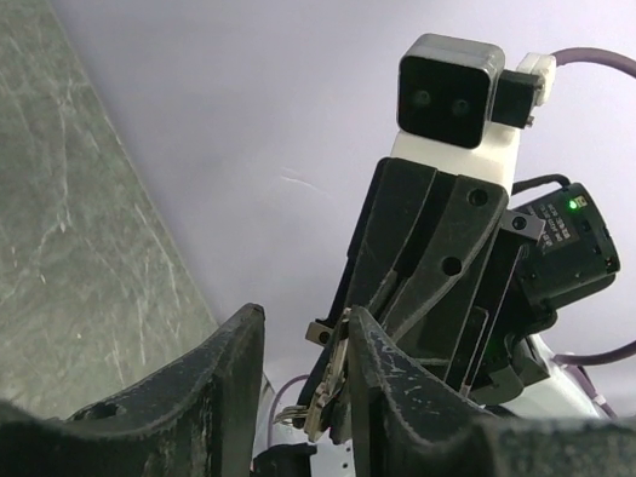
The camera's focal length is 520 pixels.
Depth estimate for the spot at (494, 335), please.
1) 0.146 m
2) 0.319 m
2)
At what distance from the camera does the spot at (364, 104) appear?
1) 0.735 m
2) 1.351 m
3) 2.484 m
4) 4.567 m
1)
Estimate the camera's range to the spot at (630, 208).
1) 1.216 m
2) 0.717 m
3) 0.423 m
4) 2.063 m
2)
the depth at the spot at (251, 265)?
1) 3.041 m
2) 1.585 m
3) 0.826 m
3)
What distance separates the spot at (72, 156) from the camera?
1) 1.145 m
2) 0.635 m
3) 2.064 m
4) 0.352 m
2)
